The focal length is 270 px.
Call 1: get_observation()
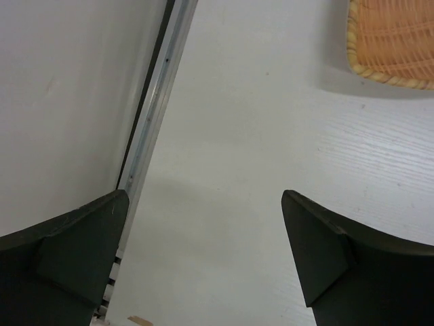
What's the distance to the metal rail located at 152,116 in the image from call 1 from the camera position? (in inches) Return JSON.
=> {"estimate_in": 12.5}
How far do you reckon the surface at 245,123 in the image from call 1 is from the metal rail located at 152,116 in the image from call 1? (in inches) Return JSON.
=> {"estimate_in": 4.4}
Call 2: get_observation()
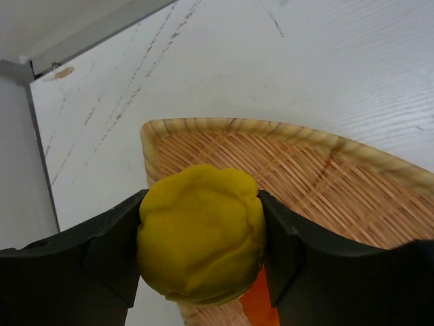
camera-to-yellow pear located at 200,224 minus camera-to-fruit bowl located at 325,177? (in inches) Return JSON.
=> {"estimate_in": -3.4}
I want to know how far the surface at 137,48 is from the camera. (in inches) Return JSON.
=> {"estimate_in": 10.4}
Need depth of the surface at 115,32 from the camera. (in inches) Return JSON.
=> {"estimate_in": 10.9}
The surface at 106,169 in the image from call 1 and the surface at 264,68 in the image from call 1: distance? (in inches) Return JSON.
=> {"estimate_in": 8.8}
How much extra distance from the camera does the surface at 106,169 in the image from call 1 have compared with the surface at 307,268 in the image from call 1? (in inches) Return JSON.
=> {"estimate_in": 8.6}
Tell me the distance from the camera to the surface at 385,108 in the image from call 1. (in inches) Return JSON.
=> {"estimate_in": 10.5}
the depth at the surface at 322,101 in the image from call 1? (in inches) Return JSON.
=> {"estimate_in": 11.0}
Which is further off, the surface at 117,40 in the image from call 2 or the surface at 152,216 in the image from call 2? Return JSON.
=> {"estimate": "surface at 117,40 in the image from call 2"}
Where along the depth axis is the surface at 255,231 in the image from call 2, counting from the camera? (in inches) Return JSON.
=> {"estimate_in": 4.1}
